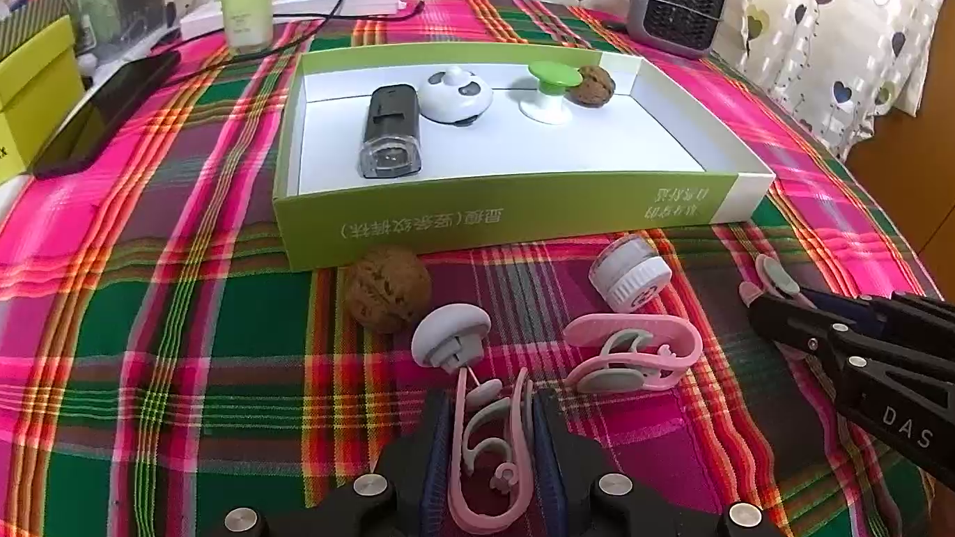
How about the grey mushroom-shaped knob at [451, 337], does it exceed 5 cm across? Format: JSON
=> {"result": false}
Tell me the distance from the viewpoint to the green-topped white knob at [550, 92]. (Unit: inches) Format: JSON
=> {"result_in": 9.2}
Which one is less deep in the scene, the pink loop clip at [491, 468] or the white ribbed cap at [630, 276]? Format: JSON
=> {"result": "pink loop clip"}
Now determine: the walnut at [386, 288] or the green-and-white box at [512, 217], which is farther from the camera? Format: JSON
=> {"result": "green-and-white box"}
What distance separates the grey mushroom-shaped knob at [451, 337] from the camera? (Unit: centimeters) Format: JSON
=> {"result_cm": 12.5}
